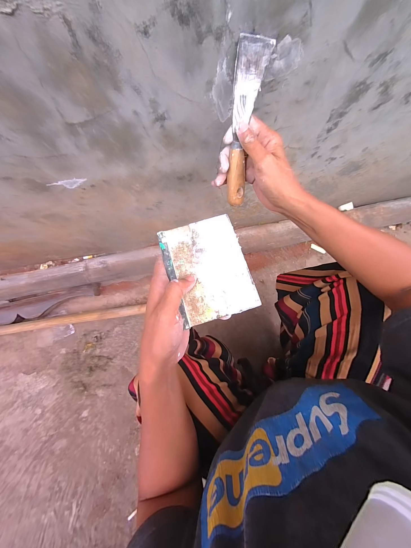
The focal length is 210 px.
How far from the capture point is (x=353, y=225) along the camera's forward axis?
26.8 cm

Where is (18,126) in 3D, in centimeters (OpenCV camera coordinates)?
(-20.7, -16.4, 23.1)

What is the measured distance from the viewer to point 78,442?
573 mm

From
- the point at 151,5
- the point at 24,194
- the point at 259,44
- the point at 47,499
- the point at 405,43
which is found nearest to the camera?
the point at 151,5

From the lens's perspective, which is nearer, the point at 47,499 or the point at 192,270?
the point at 192,270

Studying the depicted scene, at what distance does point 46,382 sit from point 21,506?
0.986ft

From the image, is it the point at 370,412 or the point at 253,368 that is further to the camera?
the point at 253,368

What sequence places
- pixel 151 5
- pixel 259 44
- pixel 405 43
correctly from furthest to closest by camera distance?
pixel 405 43 → pixel 259 44 → pixel 151 5

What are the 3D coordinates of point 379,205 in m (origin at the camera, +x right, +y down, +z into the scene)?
(0.562, -0.222, 0.673)

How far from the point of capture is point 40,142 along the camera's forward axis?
0.254 metres

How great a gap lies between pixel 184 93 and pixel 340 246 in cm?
27.4

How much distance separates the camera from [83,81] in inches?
8.05

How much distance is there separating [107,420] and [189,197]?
0.653 meters

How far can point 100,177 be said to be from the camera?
13.00 inches

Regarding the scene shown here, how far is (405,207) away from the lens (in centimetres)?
68.0

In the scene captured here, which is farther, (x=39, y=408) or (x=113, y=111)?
(x=39, y=408)

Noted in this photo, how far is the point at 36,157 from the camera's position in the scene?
274 millimetres

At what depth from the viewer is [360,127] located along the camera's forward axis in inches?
13.64

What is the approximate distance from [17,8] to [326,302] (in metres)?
0.504

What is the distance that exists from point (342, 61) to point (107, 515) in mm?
1023

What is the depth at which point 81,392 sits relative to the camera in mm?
587

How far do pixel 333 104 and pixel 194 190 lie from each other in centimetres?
25.0

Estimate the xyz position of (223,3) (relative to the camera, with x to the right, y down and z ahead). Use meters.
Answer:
(0.015, -0.225, 0.173)
